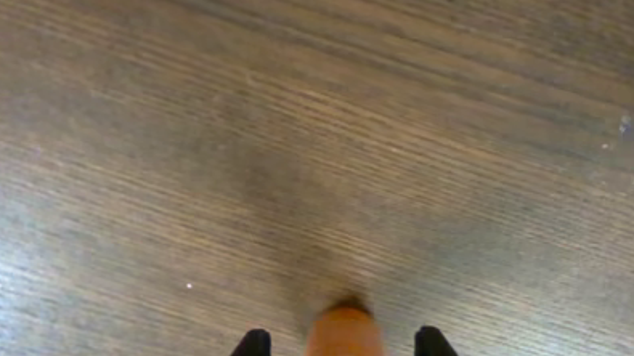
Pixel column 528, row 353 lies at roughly 19.5 cm from the camera.
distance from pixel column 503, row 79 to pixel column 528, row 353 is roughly 10.5 cm
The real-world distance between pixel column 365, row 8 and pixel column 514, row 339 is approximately 13.3 cm.
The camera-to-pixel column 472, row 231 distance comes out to 18.5 cm.
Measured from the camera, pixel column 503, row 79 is 17.3 cm away.
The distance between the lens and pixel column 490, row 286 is 18.9 cm.
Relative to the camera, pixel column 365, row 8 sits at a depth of 16.9 cm.
